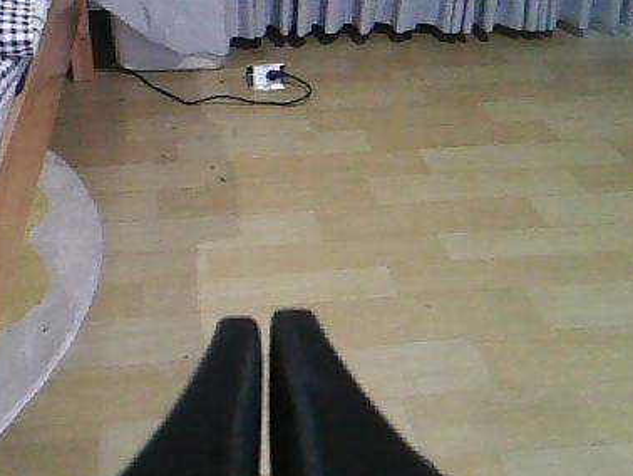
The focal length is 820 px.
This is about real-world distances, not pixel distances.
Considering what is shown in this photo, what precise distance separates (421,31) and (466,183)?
1.01 m

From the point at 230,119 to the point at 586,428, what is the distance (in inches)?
48.17

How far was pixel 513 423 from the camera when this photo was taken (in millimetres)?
1375

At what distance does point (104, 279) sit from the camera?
1.62 m

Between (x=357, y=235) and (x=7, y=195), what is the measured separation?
780mm

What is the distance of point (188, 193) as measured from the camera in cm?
189.1

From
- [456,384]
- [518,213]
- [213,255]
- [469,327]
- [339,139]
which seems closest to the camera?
[456,384]

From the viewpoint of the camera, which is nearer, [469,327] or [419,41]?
[469,327]

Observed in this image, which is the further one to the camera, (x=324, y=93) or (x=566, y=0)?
(x=566, y=0)

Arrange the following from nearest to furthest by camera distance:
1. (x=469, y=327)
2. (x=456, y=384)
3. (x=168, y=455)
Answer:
(x=168, y=455)
(x=456, y=384)
(x=469, y=327)

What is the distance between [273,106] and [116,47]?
52.7cm

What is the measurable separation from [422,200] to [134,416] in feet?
2.83

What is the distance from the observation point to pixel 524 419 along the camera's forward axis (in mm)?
1384

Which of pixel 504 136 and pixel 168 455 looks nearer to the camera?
pixel 168 455

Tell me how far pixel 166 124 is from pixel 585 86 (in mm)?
1224

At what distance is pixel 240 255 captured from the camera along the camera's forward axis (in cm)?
170.6

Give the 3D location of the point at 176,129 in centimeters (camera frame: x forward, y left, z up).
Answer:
(215.4, 36.7, 28.3)

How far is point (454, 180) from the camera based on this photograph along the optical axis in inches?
78.25

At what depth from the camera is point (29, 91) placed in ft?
4.66

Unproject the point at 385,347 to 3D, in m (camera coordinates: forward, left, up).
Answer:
(1.499, -0.121, -0.192)

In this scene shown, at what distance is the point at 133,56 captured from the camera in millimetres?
2409

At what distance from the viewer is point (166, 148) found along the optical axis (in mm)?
2064

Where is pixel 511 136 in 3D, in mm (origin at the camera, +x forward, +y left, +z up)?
(2181, -505, 264)
